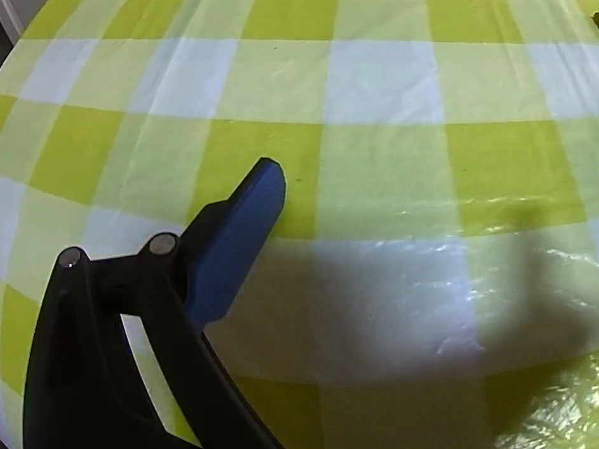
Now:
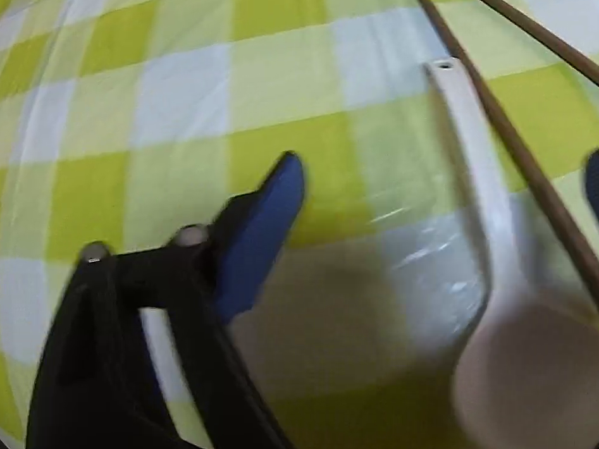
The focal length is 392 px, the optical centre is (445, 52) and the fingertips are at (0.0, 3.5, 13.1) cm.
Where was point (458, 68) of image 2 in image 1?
out of view
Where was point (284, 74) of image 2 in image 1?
[492, 81]
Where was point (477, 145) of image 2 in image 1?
out of view
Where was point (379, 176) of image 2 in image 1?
[586, 177]
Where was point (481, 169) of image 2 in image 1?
out of view
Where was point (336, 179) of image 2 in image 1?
[551, 175]
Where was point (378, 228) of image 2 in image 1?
[588, 218]
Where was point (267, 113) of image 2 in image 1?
[480, 112]
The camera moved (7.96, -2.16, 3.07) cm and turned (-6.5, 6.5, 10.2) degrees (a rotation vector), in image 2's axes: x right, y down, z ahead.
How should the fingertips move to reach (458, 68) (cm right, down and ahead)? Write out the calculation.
Match in image 1: out of view, so can't triangulate
Estimated depth ≈ 17.6 cm
Right of the camera = (x - centre x) * depth / focal length = (458 - 445) * 17.6 / 392 = 0.6 cm
Down from the camera = (y - centre y) * depth / focal length = (68 - 52) * 17.6 / 392 = 0.7 cm
Offset = (right, down, depth) - fingertips = (0.6, 0.7, 17.6) - (0.0, 3.5, 13.1) = (0.6, -2.8, 4.5) cm
Is that point where the fingertips would close? no
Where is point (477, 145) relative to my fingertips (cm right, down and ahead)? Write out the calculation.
Match in image 1: out of view, so can't triangulate
Estimated depth ≈ 14.0 cm
Right of the camera = (x - centre x) * depth / focal length = (477 - 445) * 14.0 / 392 = 1.1 cm
Down from the camera = (y - centre y) * depth / focal length = (145 - 52) * 14.0 / 392 = 3.3 cm
Offset = (right, down, depth) - fingertips = (1.1, 3.3, 14.0) - (0.0, 3.5, 13.1) = (1.1, -0.2, 0.9) cm
Is that point where the fingertips would close? maybe
